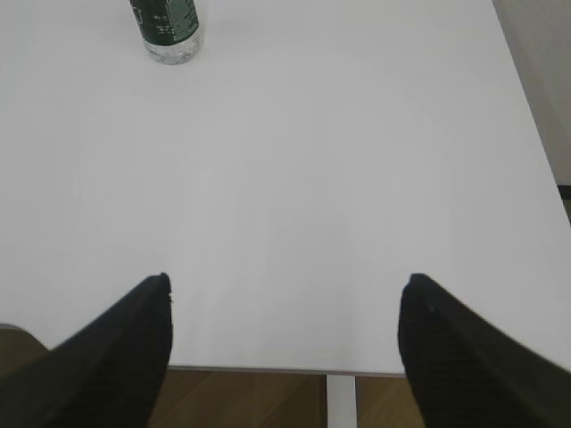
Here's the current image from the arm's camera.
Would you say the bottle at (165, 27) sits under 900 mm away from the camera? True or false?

True.

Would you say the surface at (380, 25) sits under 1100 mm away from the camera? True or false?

True.

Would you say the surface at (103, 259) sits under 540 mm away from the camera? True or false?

True.

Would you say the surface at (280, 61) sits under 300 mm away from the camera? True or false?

False.

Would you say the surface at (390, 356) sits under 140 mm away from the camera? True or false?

False.

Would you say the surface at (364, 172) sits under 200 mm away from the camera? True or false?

False.

